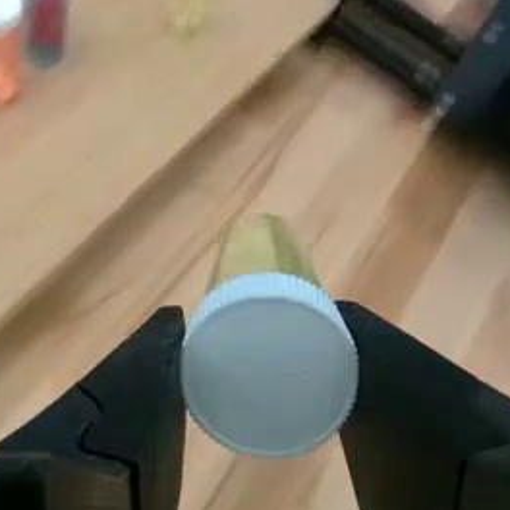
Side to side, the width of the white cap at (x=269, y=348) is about 1.0 inches.
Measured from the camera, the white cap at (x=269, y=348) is 3.5 inches away.
